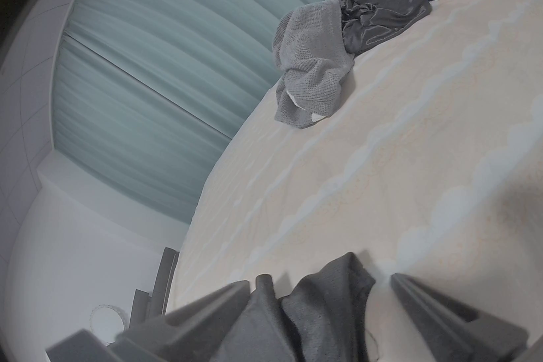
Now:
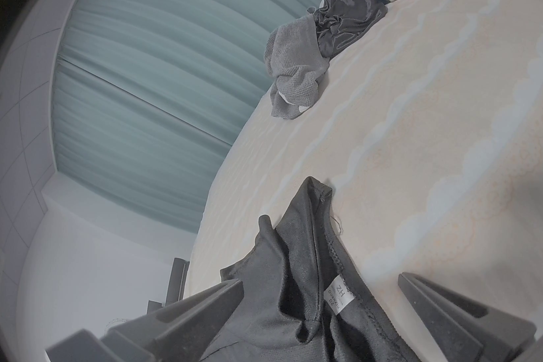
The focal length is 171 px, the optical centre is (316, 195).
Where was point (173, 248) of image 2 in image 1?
[165, 237]
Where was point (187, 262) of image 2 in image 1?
[177, 253]
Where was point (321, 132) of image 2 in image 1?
[346, 165]
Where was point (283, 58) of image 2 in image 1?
[297, 47]
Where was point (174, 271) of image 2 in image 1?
[163, 262]
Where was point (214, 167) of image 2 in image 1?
[212, 159]
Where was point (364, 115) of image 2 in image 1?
[427, 160]
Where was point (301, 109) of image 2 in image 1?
[314, 118]
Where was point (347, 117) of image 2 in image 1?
[392, 152]
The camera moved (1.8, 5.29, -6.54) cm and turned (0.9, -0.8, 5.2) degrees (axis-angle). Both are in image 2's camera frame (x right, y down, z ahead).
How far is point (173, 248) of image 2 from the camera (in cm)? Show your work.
Match in image 1: (165, 237)
Lens distortion: too large to triangulate
Depth by eye ≈ 186.6 cm
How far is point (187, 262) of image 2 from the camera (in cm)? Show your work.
Match in image 1: (177, 253)
Lens distortion: too large to triangulate
Depth by eye ≈ 183.3 cm
